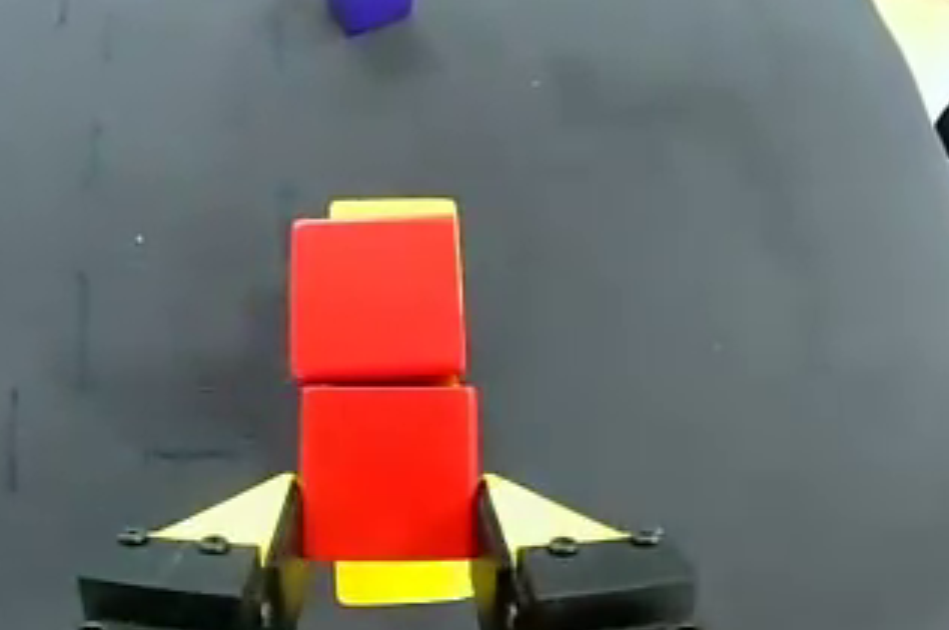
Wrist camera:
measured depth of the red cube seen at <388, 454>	0.100 metres
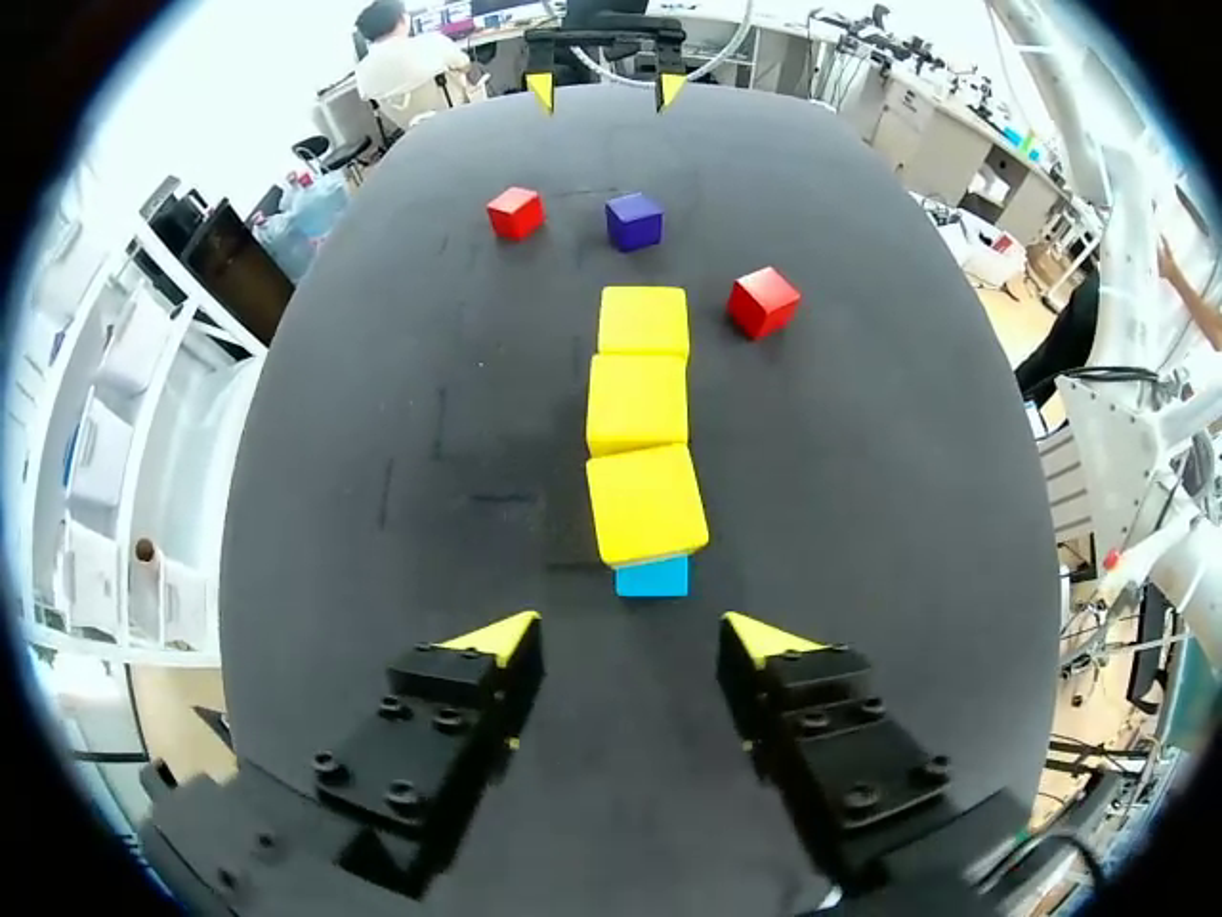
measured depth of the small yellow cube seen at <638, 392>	0.126 metres
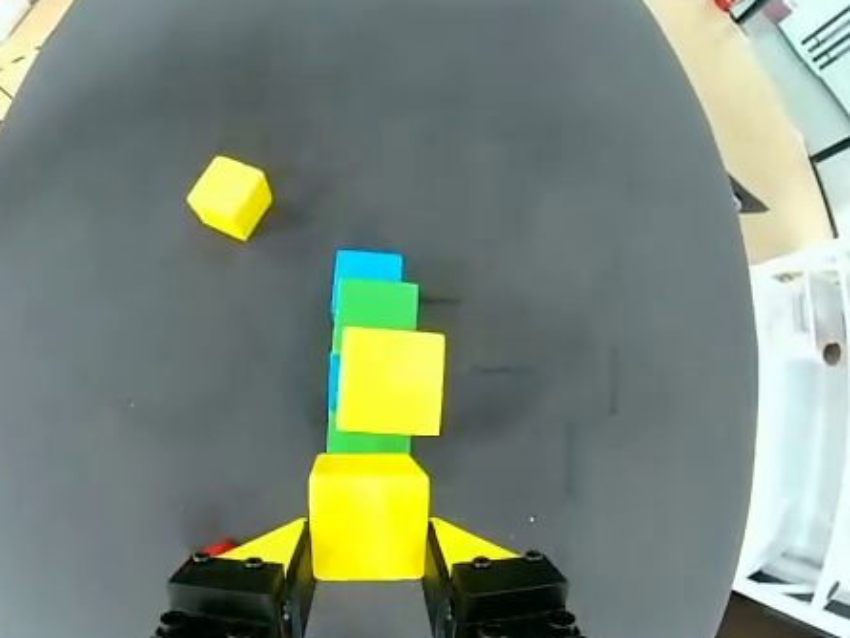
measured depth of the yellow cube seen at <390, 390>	0.112 metres
